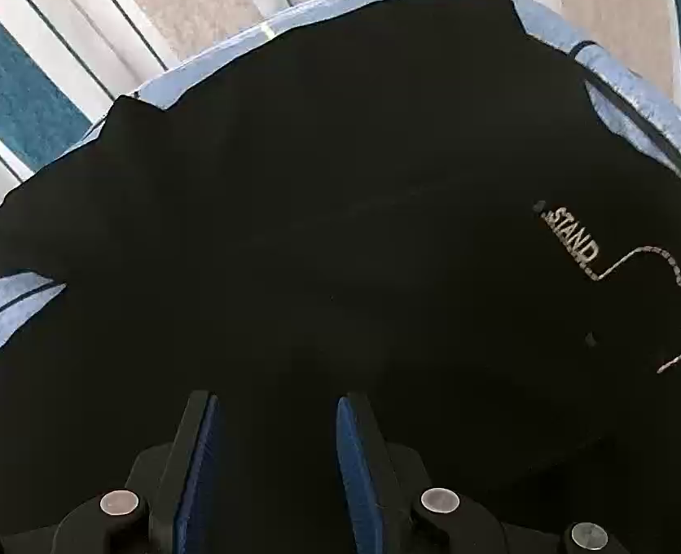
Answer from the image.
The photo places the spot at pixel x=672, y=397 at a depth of one hundred nine millimetres.
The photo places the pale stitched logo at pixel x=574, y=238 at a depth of one hundred fifty millimetres.
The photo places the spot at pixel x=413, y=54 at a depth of two hundred sixty-nine millimetres.
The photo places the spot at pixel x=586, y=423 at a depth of one hundred eighteen millimetres.
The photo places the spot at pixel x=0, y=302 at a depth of three hundred twenty-nine millimetres.
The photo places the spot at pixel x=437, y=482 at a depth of one hundred twenty-eight millimetres.
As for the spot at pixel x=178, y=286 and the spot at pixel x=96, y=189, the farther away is the spot at pixel x=96, y=189.
